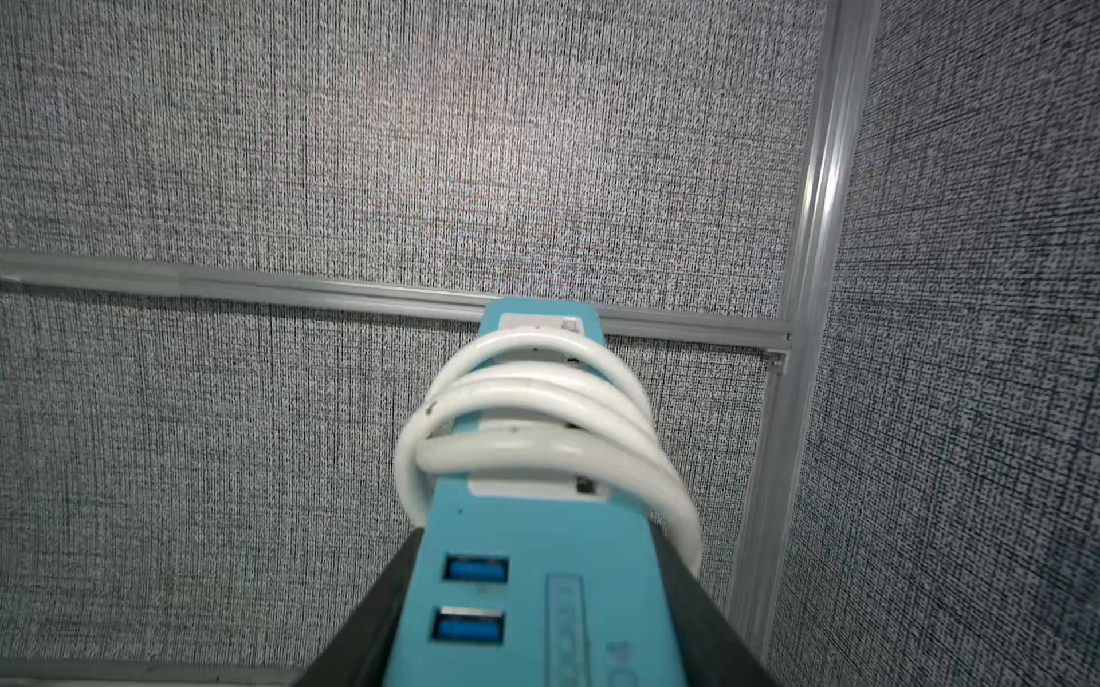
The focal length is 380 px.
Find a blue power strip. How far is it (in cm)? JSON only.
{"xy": [536, 602], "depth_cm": 7.0}
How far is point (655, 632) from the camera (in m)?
0.07
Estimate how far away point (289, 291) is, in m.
0.44
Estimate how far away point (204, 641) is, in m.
0.50
